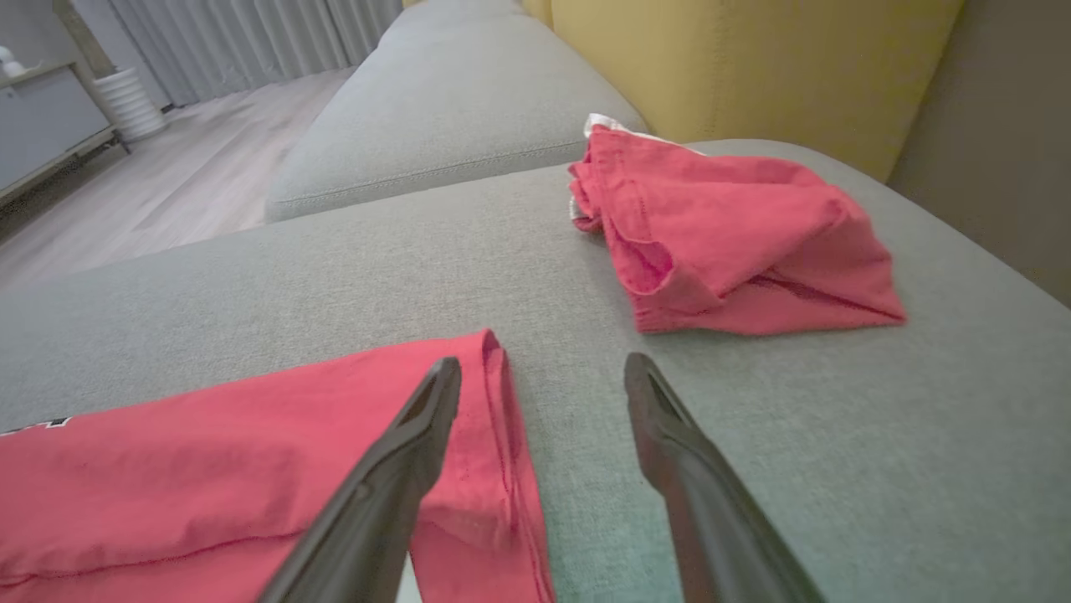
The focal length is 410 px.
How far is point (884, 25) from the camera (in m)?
0.41
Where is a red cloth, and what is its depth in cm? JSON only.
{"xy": [749, 254], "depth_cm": 18.2}
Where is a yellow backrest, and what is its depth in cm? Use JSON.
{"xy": [801, 72], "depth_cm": 43.4}
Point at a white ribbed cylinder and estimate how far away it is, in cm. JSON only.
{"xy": [120, 86], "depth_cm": 229.4}
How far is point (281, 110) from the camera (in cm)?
235.4
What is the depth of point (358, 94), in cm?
74.7
